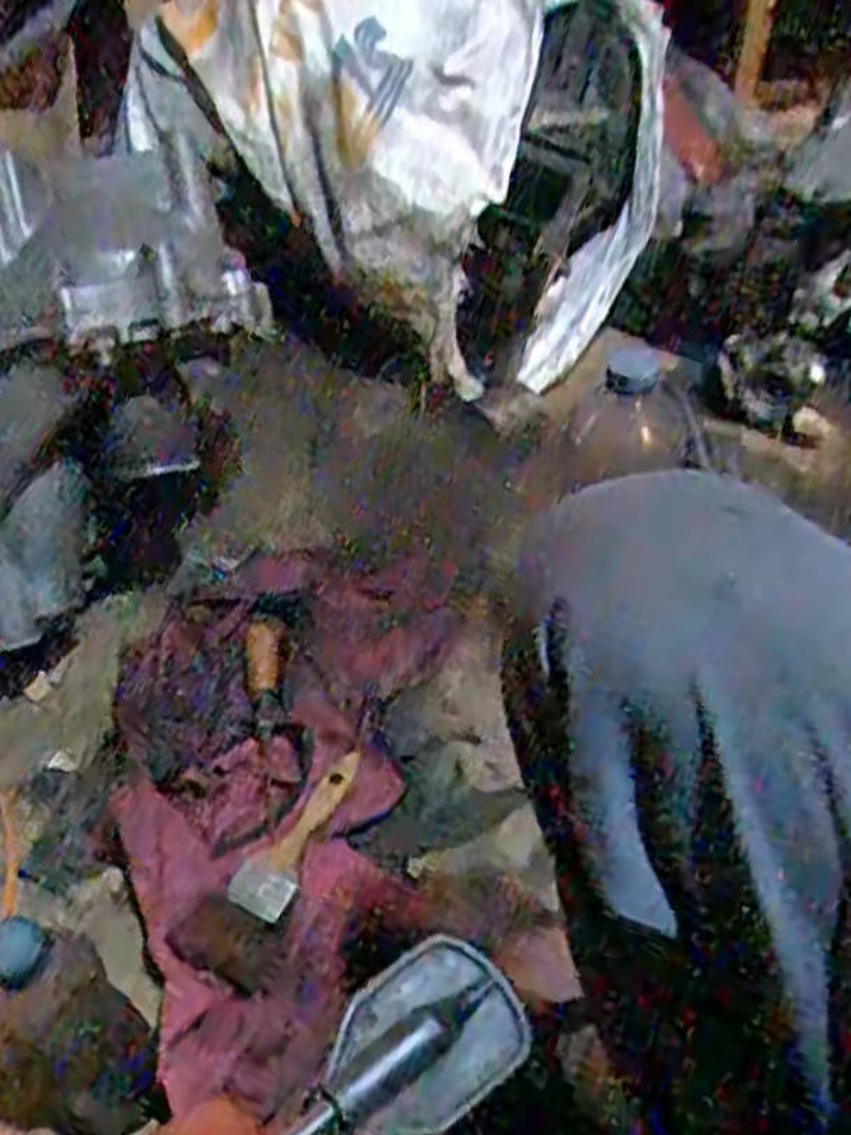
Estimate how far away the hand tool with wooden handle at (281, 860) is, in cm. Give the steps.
Edge pixels: (356, 749), (259, 920)
Actual size ≈ 14.9 cm
Size in pixels = √((356 − 259)² + (920 − 749)²) = 197 px
Focal length ≈ 1040 px
Depth = focal length × actual size / size in pixels = 1040 × 14.9 / 197 = 78.7 cm
